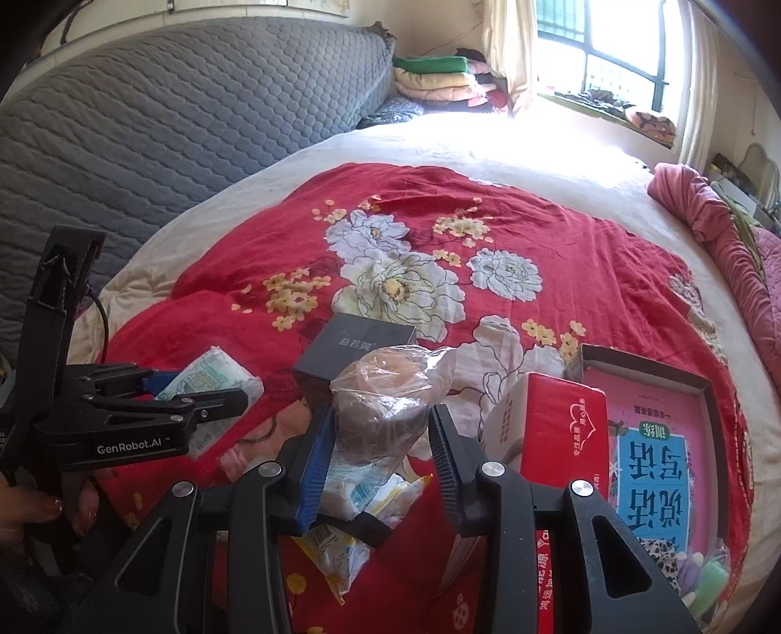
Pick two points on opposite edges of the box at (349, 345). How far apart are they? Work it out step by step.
Real span ≈ 8.4 cm
Edges: (297, 383), (384, 321)
Span in the image = sqrt((384 - 297)^2 + (383 - 321)^2) = 107 px
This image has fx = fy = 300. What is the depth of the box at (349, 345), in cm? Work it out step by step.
Depth = focal length * real span / span in the image = 300 * 8.4 / 107 = 23.6 cm
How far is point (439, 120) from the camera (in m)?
1.121
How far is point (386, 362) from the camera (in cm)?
13.4
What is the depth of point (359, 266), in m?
0.392
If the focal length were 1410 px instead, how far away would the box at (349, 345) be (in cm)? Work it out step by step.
Depth = focal length * real span / span in the image = 1410 * 8.4 / 107 = 110.7 cm
